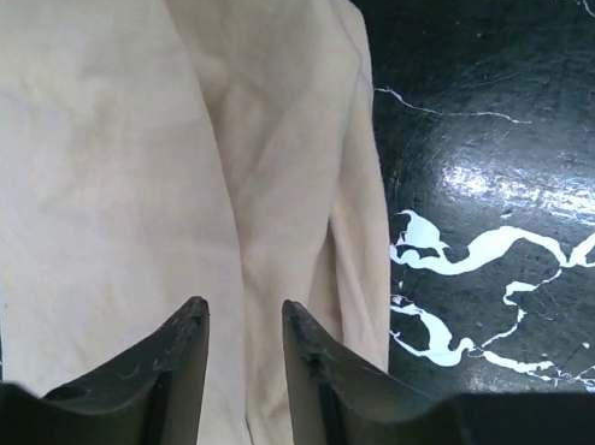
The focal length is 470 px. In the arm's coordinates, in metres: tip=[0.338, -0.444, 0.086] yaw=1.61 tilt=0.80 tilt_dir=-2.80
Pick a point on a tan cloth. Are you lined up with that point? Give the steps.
Tan cloth: at (157, 118)
Going straight down, the gripper lands at: (278, 285)
Gap right in the picture: about -0.043 m
Gap up in the picture: about 0.065 m
Picture right, in the arm's axes = (cos(yaw), sin(yaw)) = (cos(1.61), sin(1.61)) = (-0.039, 0.999)
Picture up, in the arm's axes = (-sin(yaw), cos(yaw)) = (-0.999, -0.039)
Move = gap right * picture right + gap up * picture up = -0.043 * (-0.039, 0.999) + 0.065 * (-0.999, -0.039) = (-0.063, -0.045) m
Goal = tip + move = (0.338, -0.444) + (-0.063, -0.045) = (0.275, -0.489) m
Length of the move = sqrt((-0.063)^2 + (-0.045)^2) = 0.077 m
Lined up (within 0.02 m)? 0.077 >= 0.02, so no
